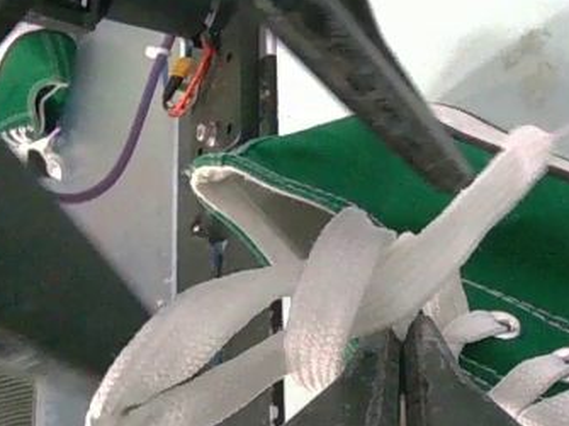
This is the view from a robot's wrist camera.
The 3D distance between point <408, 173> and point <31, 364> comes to five inches.
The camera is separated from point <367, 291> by five inches.
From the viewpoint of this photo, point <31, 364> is four inches away.
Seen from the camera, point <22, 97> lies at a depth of thirty-one inches.
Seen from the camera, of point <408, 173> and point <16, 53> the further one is point <16, 53>.
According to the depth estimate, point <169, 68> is nineteen inches from the camera.
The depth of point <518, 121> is nine inches.
